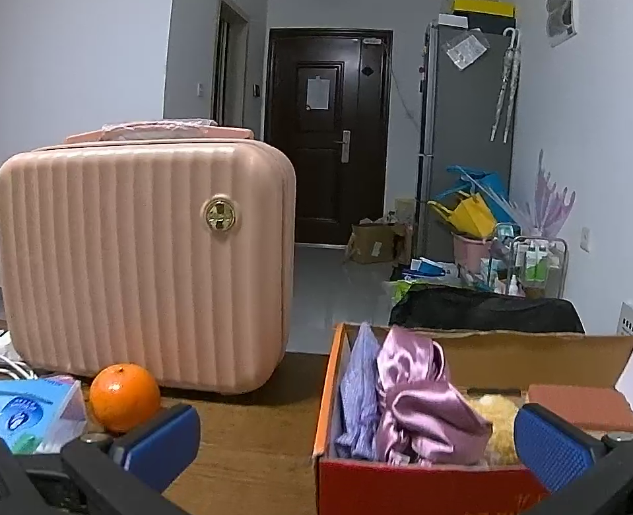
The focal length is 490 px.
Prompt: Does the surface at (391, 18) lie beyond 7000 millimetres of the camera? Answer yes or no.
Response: no

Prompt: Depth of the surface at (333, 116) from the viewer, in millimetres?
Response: 4591

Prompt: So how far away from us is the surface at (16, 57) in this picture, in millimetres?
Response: 2514

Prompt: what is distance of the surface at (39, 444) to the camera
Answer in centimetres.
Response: 27.6

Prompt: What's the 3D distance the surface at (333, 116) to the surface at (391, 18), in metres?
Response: 1.126

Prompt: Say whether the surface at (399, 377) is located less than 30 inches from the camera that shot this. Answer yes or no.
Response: yes

